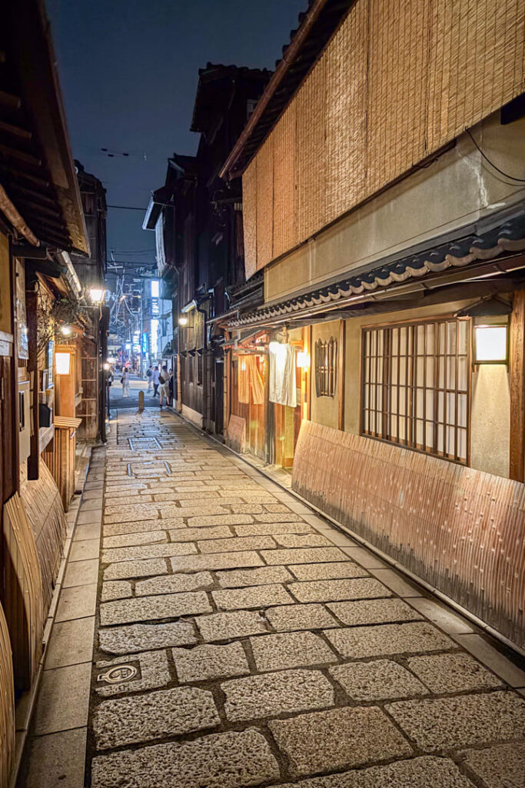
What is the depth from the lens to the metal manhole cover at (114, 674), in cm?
496.9
